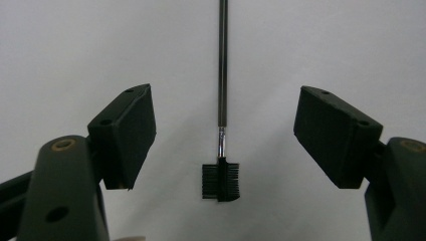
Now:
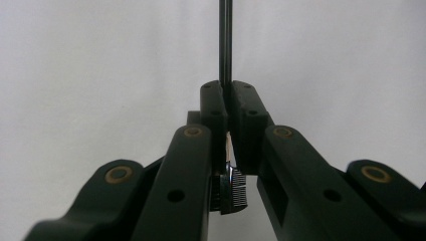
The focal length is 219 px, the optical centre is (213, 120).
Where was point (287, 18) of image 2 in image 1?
out of view
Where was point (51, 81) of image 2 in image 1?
out of view
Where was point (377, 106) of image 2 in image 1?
out of view
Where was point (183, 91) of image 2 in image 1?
[324, 25]
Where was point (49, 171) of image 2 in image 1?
[172, 62]
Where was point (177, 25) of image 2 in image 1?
out of view
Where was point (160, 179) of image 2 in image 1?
on the gripper
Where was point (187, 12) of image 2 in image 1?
out of view
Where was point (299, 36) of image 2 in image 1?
out of view
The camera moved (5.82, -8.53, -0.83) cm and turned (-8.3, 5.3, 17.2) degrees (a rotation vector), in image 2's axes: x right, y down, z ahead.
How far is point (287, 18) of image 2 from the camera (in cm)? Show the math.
Same point in image 1: out of view, so can't triangulate
Depth by eye ≈ 14.9 cm
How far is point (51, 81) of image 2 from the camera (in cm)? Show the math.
Same point in image 1: out of view, so can't triangulate
Depth by eye ≈ 14.6 cm
